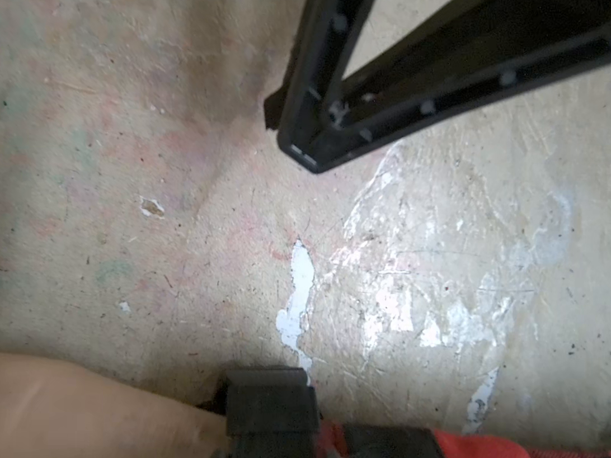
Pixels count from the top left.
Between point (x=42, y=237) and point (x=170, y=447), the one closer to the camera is point (x=170, y=447).
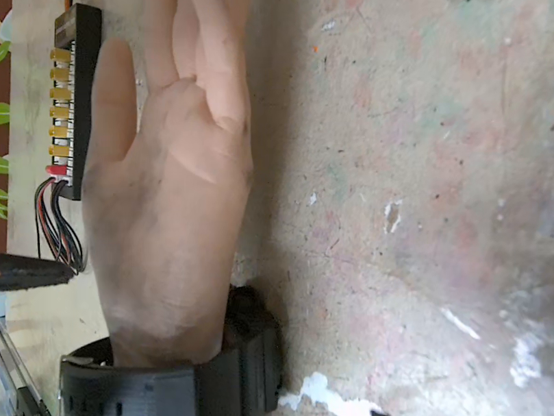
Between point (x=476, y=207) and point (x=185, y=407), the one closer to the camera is point (x=476, y=207).
